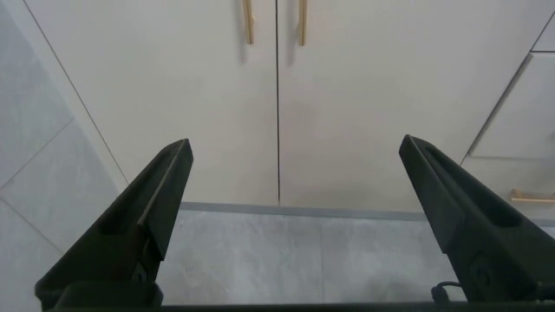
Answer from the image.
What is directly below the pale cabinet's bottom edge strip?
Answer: The grey tiled floor
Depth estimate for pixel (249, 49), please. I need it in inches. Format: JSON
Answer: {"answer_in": 18.1}
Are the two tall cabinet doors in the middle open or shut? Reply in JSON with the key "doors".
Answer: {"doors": "shut"}
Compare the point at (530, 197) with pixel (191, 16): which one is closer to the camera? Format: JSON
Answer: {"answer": "pixel (191, 16)"}
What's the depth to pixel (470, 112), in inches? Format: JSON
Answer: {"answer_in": 20.1}
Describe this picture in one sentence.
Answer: A gripper's two black fingers point toward a white cabinet with gold handles that stands over a grey tiled floor.
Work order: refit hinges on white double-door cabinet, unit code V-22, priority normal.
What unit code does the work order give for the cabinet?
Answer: V-22
